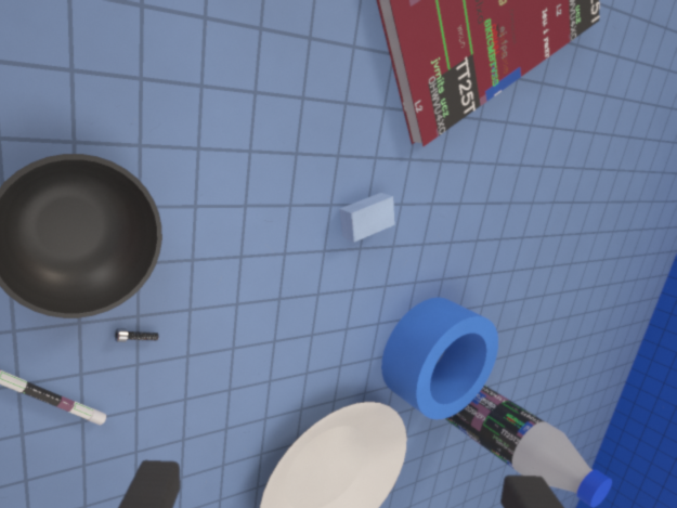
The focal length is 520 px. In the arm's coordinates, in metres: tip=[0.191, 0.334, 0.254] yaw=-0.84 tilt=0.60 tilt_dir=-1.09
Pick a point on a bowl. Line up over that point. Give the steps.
Bowl: pixel (72, 235)
Going straight down, the gripper lands at: (89, 214)
Offset right in the image ≈ -0.011 m
Offset up in the image ≈ -0.011 m
Image right, in the arm's axes = (cos(yaw), sin(yaw)) = (cos(-0.84), sin(-0.84)) = (0.667, -0.745)
Image up, in the arm's axes = (-sin(yaw), cos(yaw)) = (0.745, 0.667)
Move = offset right × image right + offset up × image up = -0.011 × (0.667, -0.745) + (-0.011) × (0.745, 0.667) = (-0.016, 0.001) m
Target = tip + move = (0.191, 0.334) + (-0.016, 0.001) = (0.175, 0.335) m
Length of the move = √((-0.016)² + 0.001²) = 0.016 m
Lined up before moving (within 0.02 m)? 0.016 < 0.02, so yes
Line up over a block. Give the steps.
Block: pixel (367, 217)
Going straight down, the gripper lands at: (89, 214)
Offset right in the image ≈ 0.205 m
Offset up in the image ≈ -0.025 m
Image right, in the arm's axes = (cos(yaw), sin(yaw)) = (cos(-0.84), sin(-0.84)) = (0.667, -0.745)
Image up, in the arm's axes = (-sin(yaw), cos(yaw)) = (0.745, 0.667)
Move = offset right × image right + offset up × image up = 0.205 × (0.667, -0.745) + (-0.025) × (0.745, 0.667) = (0.118, -0.169) m
Target = tip + move = (0.191, 0.334) + (0.118, -0.169) = (0.309, 0.165) m
Length of the move = √(0.118² + (-0.169)²) = 0.206 m
Lined up before moving (within 0.02 m)? 0.206 ≥ 0.02, so no
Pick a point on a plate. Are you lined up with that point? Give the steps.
Plate: pixel (333, 479)
Going straight down, the gripper lands at: (89, 214)
Offset right in the image ≈ 0.199 m
Offset up in the image ≈ -0.301 m
Image right, in the arm's axes = (cos(yaw), sin(yaw)) = (cos(-0.84), sin(-0.84)) = (0.667, -0.745)
Image up, in the arm's axes = (-sin(yaw), cos(yaw)) = (0.745, 0.667)
Move = offset right × image right + offset up × image up = 0.199 × (0.667, -0.745) + (-0.301) × (0.745, 0.667) = (-0.092, -0.349) m
Target = tip + move = (0.191, 0.334) + (-0.092, -0.349) = (0.099, -0.015) m
Length of the move = √((-0.092)² + (-0.349)²) = 0.361 m
Lined up (within 0.02 m)? 0.361 ≥ 0.02, so no
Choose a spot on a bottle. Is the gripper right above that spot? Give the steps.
Bottle: pixel (530, 445)
Going straight down, the gripper lands at: (89, 214)
Offset right in the image ≈ 0.342 m
Offset up in the image ≈ -0.238 m
Image right, in the arm's axes = (cos(yaw), sin(yaw)) = (cos(-0.84), sin(-0.84)) = (0.667, -0.745)
Image up, in the arm's axes = (-sin(yaw), cos(yaw)) = (0.745, 0.667)
Move = offset right × image right + offset up × image up = 0.342 × (0.667, -0.745) + (-0.238) × (0.745, 0.667) = (0.051, -0.414) m
Target = tip + move = (0.191, 0.334) + (0.051, -0.414) = (0.242, -0.080) m
Length of the move = √(0.051² + (-0.414)²) = 0.417 m
Lined up (within 0.02 m)? 0.417 ≥ 0.02, so no
